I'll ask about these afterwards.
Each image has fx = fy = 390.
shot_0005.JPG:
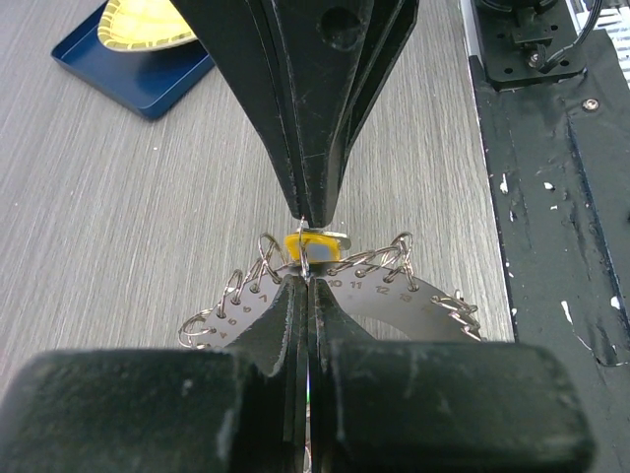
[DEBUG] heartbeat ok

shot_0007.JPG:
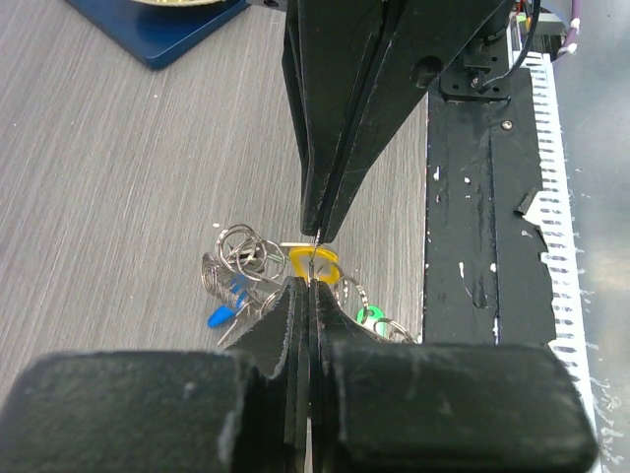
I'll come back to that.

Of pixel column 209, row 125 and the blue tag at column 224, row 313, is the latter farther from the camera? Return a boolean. false
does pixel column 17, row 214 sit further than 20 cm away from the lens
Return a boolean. true
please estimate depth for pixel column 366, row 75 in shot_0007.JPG I'd estimate 11 cm.
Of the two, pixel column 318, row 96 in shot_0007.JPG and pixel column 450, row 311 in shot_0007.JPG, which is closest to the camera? Pixel column 318, row 96 in shot_0007.JPG is nearer.
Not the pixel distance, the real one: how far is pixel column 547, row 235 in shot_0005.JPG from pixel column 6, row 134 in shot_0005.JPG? It comes to 54 cm.
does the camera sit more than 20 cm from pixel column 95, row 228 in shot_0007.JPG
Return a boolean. true
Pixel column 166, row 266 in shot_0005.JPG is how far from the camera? Looks like 31 cm.
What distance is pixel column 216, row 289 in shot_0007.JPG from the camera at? Close to 33 cm.
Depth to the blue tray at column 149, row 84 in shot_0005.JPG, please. That's 40 cm.
